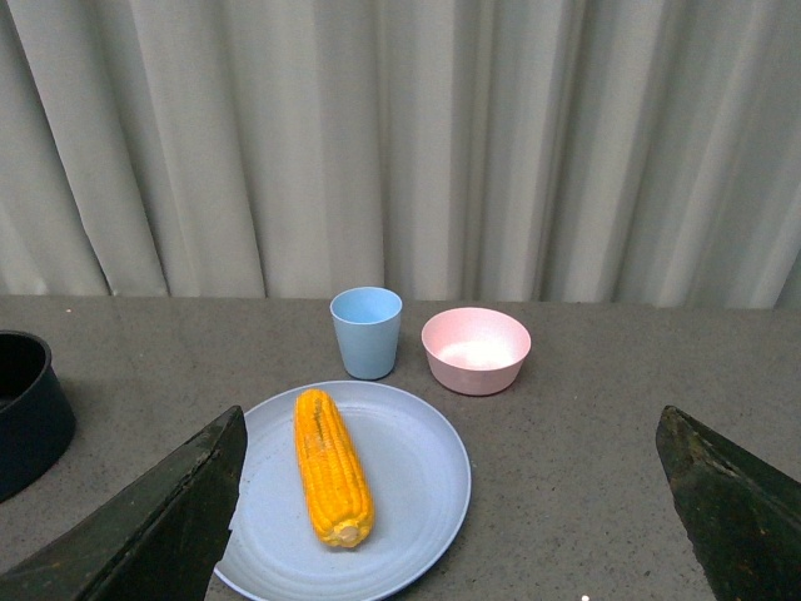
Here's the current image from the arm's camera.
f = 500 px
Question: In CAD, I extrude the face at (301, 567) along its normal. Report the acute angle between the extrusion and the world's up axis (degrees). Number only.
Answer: 4

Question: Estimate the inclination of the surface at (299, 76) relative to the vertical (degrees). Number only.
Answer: 4

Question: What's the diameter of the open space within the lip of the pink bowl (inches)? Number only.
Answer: 5

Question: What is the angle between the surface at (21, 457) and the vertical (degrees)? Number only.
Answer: 8

